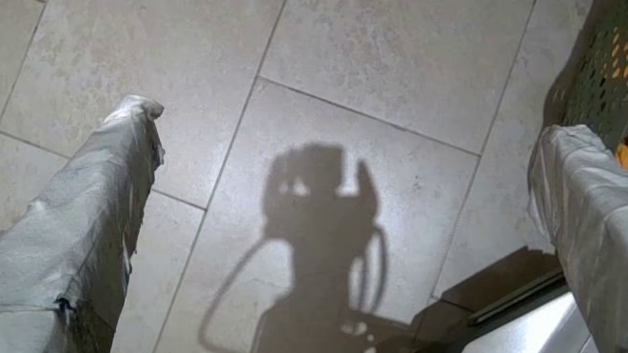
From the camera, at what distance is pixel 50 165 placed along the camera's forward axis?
87.9 centimetres

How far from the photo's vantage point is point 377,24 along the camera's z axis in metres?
0.88

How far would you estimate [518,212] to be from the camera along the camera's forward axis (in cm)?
85.3

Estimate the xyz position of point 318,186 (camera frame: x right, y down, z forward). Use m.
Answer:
(0.003, 0.013, 0.866)

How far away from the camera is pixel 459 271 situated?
33.51 inches

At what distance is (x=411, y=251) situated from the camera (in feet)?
2.81

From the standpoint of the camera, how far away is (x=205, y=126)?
87.7cm

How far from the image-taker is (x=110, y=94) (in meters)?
0.88

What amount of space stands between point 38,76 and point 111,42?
4.71 inches

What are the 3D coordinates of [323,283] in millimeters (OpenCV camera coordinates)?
(9, 145, 857)

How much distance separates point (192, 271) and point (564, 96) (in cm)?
56.7

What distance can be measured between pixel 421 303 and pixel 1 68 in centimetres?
69.3

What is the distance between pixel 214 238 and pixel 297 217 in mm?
120

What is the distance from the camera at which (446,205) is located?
2.813 ft

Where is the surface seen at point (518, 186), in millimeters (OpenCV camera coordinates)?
(274, 12, 854)

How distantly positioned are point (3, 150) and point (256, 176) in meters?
0.37

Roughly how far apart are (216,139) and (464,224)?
0.36m

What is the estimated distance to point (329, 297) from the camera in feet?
2.81
